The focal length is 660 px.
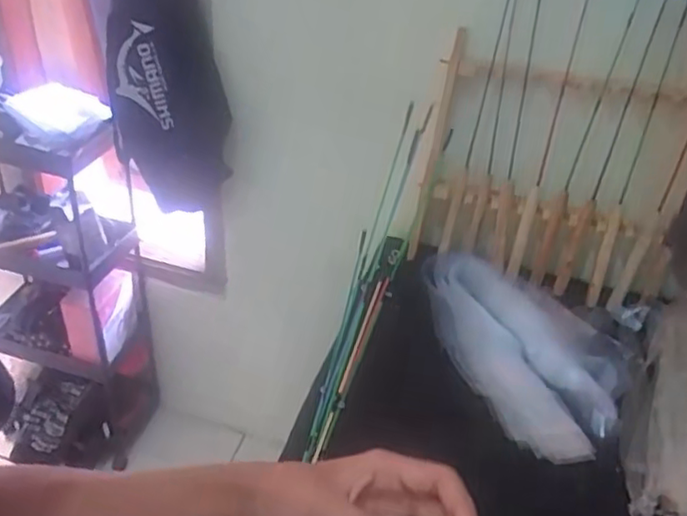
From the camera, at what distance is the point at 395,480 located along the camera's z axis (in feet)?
1.304

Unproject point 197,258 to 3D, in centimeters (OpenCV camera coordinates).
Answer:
(-32.1, 0.1, 143.4)

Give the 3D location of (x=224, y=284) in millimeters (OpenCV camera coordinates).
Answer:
(-262, 58, 1445)

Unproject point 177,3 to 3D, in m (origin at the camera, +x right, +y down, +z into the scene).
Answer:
(-0.258, -0.394, 1.014)

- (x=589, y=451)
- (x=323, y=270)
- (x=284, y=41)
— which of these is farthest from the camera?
(x=323, y=270)

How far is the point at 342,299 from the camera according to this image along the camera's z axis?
54.76 inches

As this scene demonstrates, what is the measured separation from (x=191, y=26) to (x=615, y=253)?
761 millimetres

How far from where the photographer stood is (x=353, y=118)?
3.925 feet

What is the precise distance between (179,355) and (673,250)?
3.467 ft

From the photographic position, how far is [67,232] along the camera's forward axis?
1.243 meters

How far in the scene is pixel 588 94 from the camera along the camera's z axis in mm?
995

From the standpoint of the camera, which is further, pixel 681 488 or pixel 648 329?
pixel 648 329

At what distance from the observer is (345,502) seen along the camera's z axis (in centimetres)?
38.4

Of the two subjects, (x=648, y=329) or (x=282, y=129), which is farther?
(x=282, y=129)

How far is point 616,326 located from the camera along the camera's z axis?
1037mm

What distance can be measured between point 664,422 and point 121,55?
3.060ft

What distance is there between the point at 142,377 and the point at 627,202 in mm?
1091

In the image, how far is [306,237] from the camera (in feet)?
4.501

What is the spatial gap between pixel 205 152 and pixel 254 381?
617mm

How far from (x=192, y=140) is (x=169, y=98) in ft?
0.267

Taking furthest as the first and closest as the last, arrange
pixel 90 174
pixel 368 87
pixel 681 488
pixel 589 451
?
pixel 90 174, pixel 368 87, pixel 589 451, pixel 681 488

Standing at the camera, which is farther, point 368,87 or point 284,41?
point 284,41

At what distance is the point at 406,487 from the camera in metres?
0.405
